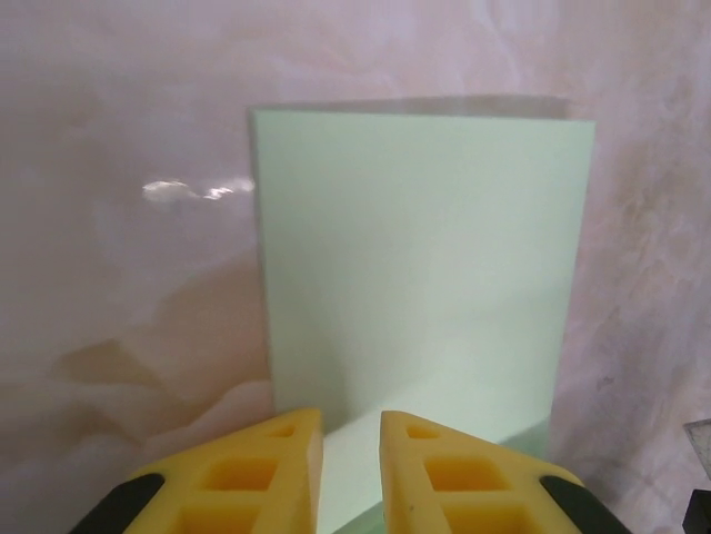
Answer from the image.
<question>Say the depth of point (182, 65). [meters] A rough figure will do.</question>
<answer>approx. 0.06 m</answer>
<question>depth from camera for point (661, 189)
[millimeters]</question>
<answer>approx. 166 mm</answer>
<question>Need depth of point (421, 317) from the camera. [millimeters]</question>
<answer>approx. 105 mm</answer>
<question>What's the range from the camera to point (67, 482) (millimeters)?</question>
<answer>approx. 67 mm</answer>
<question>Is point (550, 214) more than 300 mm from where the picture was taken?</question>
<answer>no</answer>
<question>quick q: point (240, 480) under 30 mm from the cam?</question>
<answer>no</answer>
